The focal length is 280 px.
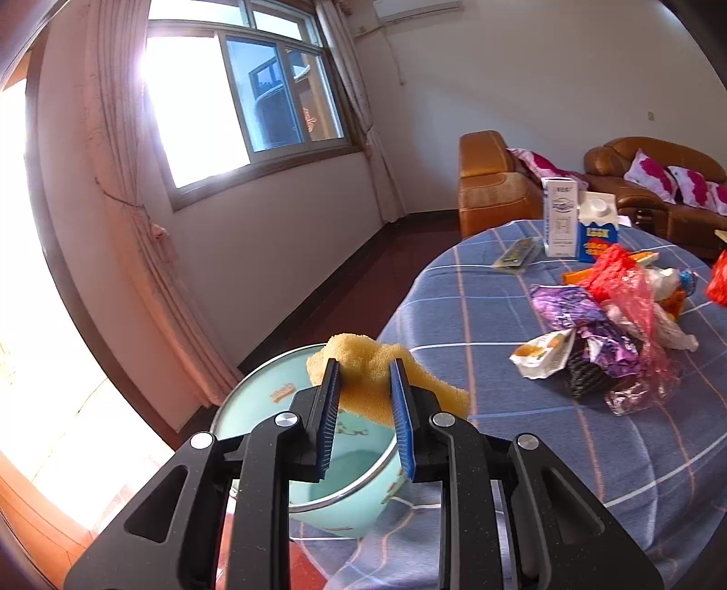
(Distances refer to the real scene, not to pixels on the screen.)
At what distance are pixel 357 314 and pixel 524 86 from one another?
7.981 ft

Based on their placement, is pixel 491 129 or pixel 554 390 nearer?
pixel 554 390

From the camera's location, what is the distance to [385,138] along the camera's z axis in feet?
7.775

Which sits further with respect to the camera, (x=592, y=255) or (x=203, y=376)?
(x=203, y=376)

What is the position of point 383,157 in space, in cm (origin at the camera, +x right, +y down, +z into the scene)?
(18.1, -127.8, 231.8)

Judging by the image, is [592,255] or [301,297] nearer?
[592,255]

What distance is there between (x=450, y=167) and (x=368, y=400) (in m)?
2.684

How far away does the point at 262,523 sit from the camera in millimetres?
40

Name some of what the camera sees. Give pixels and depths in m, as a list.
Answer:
- yellow sponge [364,363]: 0.123 m
- dark flat packet [516,254]: 0.390 m
- white carton [561,218]: 0.350 m
- blue-and-white box [598,232]: 0.313 m
- light teal bowl [255,409]: 0.318 m

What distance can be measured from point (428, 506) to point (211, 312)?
1.154 metres

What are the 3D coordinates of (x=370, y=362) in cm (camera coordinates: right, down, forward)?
(0.3, 2.9, 12.3)

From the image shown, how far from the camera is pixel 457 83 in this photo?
6.132 ft

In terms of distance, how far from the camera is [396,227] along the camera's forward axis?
2684mm

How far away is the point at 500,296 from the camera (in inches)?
12.85

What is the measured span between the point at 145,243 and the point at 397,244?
6.633 ft

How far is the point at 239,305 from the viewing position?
1223 millimetres

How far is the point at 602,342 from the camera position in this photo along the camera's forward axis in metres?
0.164

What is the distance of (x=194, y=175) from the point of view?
3.304 feet
